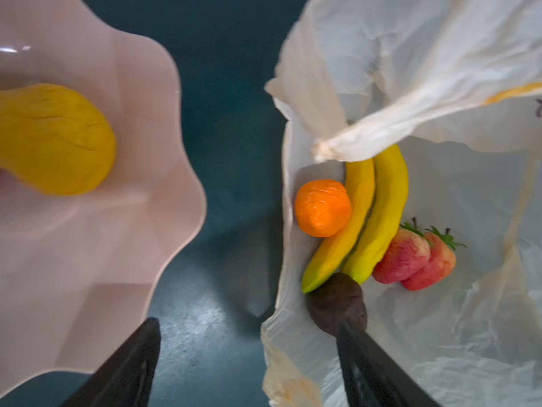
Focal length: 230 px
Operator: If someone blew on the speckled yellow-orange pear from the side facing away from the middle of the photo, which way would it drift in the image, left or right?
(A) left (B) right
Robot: (B) right
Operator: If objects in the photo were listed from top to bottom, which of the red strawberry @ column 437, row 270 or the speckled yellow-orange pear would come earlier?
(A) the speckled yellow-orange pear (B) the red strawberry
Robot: (A) the speckled yellow-orange pear
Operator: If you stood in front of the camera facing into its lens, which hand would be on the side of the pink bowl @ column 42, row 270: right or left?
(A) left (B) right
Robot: (B) right
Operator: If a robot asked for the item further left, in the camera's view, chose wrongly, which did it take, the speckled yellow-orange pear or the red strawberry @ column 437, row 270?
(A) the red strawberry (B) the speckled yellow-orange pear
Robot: (A) the red strawberry
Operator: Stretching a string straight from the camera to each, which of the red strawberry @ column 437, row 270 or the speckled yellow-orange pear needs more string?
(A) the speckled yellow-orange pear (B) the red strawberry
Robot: (B) the red strawberry
